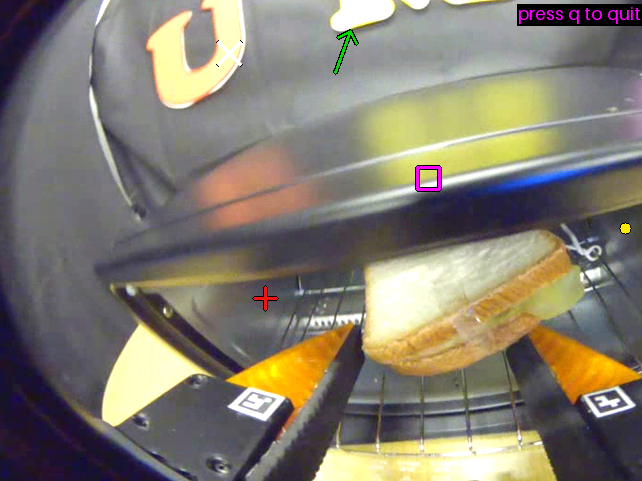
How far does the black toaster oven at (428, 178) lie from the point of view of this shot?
Roughly 0.046 m from the viewpoint.
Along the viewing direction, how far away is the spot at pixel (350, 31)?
Roughly 0.408 m.
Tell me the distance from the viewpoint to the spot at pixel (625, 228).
Maybe 0.103 m.
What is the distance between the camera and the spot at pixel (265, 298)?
I'd estimate 0.215 m.
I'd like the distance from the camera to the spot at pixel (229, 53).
0.494 m from the camera.
